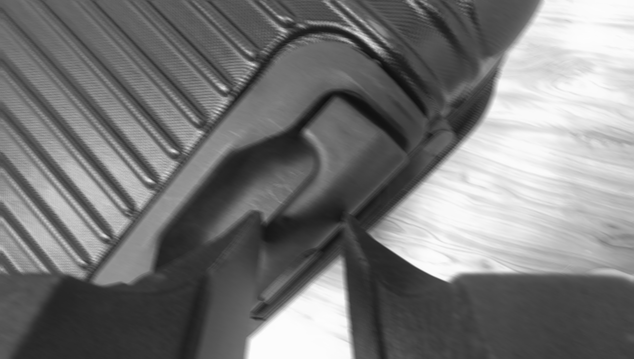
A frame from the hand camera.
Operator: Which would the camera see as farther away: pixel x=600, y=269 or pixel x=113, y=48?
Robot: pixel x=600, y=269
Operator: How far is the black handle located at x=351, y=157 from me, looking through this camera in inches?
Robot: 5.6 inches
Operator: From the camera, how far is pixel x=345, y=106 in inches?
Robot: 5.5 inches
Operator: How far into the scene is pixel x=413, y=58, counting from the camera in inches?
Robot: 5.0 inches
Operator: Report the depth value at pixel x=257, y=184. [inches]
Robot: 6.2 inches
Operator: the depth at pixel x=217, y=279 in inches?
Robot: 3.0 inches
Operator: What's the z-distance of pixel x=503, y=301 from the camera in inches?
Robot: 1.3 inches
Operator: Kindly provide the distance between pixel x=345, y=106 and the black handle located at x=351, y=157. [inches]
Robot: 0.9 inches
